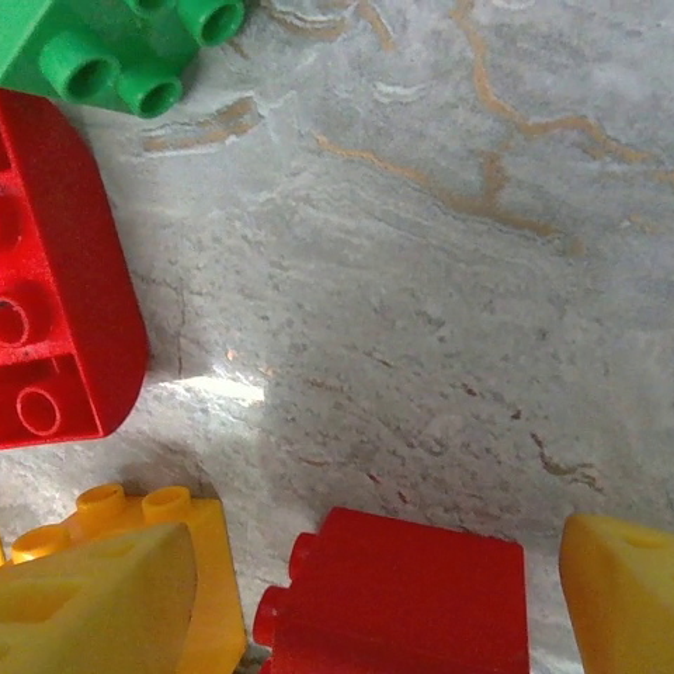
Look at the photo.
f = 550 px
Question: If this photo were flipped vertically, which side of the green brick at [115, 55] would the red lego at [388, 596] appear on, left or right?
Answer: Right

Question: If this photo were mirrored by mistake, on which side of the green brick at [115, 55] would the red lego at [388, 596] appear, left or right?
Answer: Left

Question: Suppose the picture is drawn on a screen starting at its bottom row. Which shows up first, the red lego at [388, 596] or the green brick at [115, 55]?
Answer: The red lego

